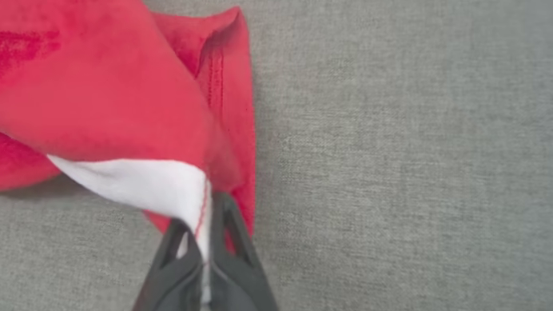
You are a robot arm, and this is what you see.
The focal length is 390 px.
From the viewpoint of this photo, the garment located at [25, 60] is 0.158 meters away.
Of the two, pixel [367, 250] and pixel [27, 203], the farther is pixel [27, 203].
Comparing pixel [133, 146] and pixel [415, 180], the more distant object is pixel [415, 180].
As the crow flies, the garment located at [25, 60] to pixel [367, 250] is 0.160 meters.
